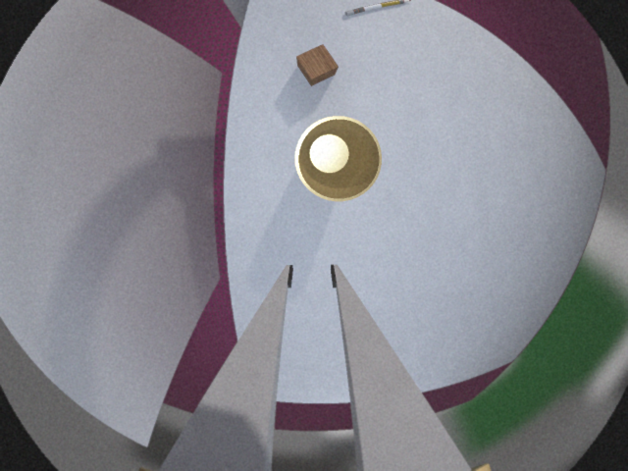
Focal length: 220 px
* **the pen @ (375, 7) depth (from camera):** 19.1 cm
* **point (190, 77) depth (from camera):** 56.7 cm
* **the block @ (317, 65) depth (from camera):** 21.6 cm
* **the cup @ (339, 158) depth (from camera):** 30.4 cm
* **point (121, 378) depth (from camera):** 33.9 cm
* **point (517, 268) depth (from camera):** 42.4 cm
* **point (231, 184) vs point (338, 325) farther:** point (338, 325)
